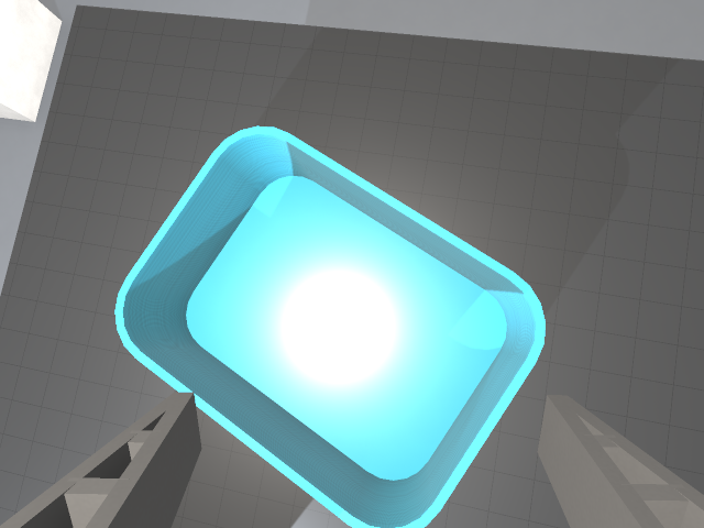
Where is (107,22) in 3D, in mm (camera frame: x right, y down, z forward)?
(-204, -201, 394)

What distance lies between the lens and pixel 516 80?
0.342 meters

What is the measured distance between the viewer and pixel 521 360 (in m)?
0.247

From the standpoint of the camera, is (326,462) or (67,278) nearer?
(326,462)

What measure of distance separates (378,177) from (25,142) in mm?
1455

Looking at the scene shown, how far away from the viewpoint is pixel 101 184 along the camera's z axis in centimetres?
37.4

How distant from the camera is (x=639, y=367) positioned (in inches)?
12.06

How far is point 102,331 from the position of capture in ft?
1.173

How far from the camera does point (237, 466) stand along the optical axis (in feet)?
1.086

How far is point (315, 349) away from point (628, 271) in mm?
218

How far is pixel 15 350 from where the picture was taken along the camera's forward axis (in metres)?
0.365

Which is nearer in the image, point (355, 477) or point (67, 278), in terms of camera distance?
point (355, 477)

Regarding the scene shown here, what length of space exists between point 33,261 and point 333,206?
243 mm

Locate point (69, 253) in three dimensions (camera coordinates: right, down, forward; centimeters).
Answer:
(-22.0, -0.8, 37.0)

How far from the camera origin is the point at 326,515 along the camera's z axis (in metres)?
0.319

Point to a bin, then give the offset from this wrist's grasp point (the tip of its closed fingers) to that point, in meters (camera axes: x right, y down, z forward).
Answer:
(330,328), offset (-0.019, 0.009, 0.224)

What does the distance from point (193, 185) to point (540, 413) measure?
262 mm

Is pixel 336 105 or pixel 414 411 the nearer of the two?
pixel 414 411
